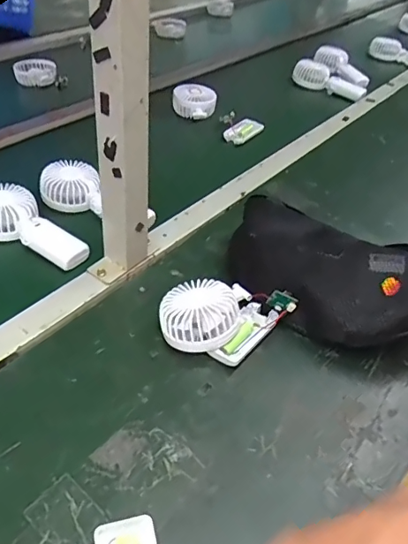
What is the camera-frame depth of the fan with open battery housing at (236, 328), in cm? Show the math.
Opposite edges: (168, 290), (292, 312)
Actual span across the view ≈ 14.1 cm
Span in the image = √((292 - 168)² + (312 - 290)²) = 126 px
Focal length ≈ 490 px
Distance = focal length · actual span / span in the image = 490 · 14.1 / 126 = 54.8 cm
